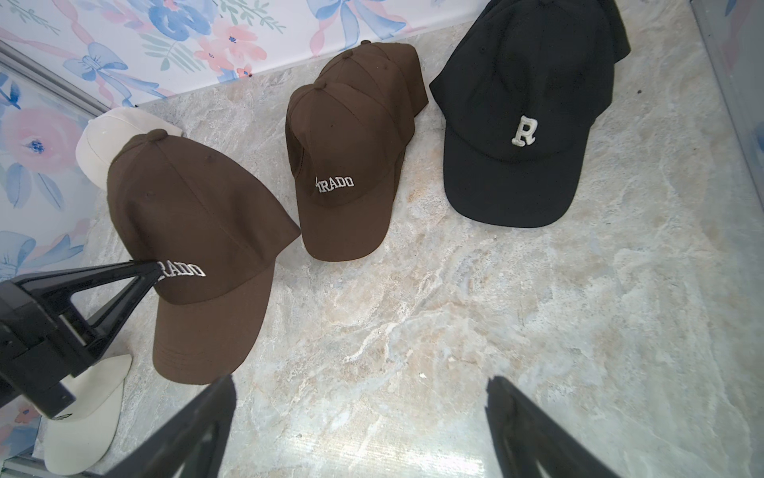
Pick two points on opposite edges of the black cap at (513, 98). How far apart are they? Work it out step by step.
Physical span: about 20.1 cm
Edges: (443, 70), (589, 128)
Span in the image = sqrt((589 - 443)^2 + (128 - 70)^2) = 157 px
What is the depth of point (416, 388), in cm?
35.2
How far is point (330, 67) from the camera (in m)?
0.373
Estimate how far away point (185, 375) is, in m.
0.264
